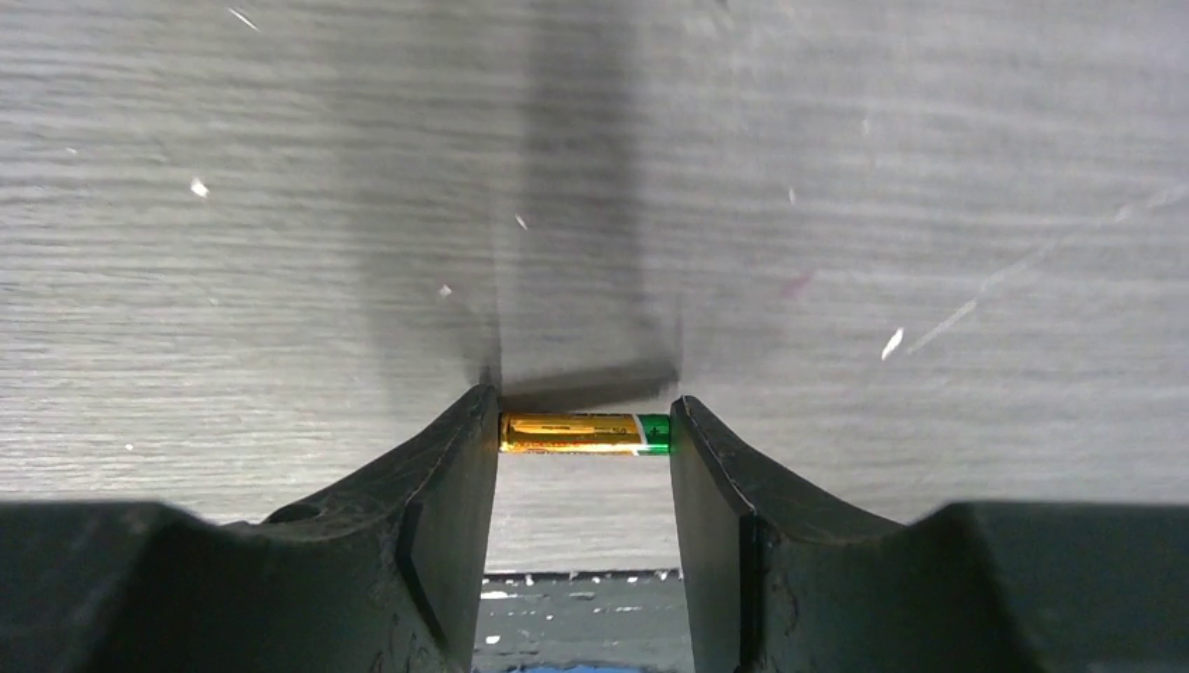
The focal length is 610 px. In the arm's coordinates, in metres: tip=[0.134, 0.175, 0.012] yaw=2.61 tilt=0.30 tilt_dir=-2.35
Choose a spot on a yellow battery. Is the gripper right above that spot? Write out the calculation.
Yellow battery: at (534, 433)
Where the gripper would land: (585, 407)
Gap right in the image ~ -0.012 m
Gap up in the image ~ -0.005 m
Image right, in the arm's axes = (cos(yaw), sin(yaw)) = (cos(2.61), sin(2.61)) = (-0.862, 0.507)
Image up, in the arm's axes = (-sin(yaw), cos(yaw)) = (-0.507, -0.862)
Move = gap right * image right + gap up * image up = -0.012 * (-0.862, 0.507) + (-0.005) * (-0.507, -0.862) = (0.013, -0.002) m
New position = tip + move = (0.134, 0.175) + (0.013, -0.002) = (0.147, 0.173) m
Length of the move = sqrt(0.013**2 + (-0.002)**2) = 0.013 m
Lined up (within 0.02 m)? 0.013 < 0.02, so yes
